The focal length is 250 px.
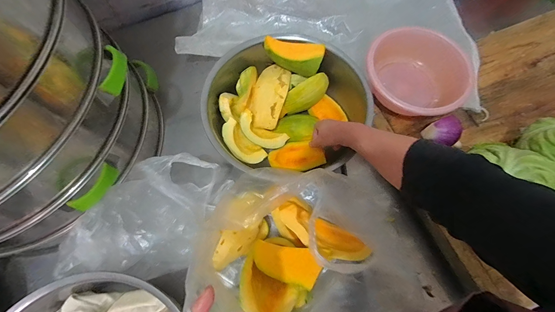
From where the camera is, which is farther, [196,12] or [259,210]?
[196,12]

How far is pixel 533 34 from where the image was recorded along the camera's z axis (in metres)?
0.73

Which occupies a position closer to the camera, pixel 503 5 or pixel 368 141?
pixel 368 141

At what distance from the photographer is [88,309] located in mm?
492

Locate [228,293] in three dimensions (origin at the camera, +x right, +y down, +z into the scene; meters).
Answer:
(-0.106, 0.298, 0.554)

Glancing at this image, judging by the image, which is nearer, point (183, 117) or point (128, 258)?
point (128, 258)

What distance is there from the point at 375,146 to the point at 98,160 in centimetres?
50.7

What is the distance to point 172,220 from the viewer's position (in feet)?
1.70

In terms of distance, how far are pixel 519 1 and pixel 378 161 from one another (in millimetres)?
922

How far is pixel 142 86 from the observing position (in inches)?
25.22

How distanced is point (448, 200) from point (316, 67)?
1.346 ft

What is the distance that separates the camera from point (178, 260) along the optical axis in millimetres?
521

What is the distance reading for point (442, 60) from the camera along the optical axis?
2.120ft

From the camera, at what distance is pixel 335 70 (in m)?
0.65

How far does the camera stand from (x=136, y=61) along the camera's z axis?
2.175 feet

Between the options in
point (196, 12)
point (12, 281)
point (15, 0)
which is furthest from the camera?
point (196, 12)

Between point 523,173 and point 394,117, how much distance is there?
268 mm

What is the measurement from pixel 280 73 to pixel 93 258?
548 mm

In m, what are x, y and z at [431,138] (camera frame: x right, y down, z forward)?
(0.351, -0.041, 0.579)

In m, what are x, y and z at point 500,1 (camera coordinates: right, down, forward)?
(0.771, -0.535, 0.880)

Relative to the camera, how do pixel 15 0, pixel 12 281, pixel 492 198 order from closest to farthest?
pixel 492 198
pixel 15 0
pixel 12 281

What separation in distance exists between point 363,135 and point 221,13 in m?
0.62

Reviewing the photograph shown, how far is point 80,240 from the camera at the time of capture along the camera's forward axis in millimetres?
443
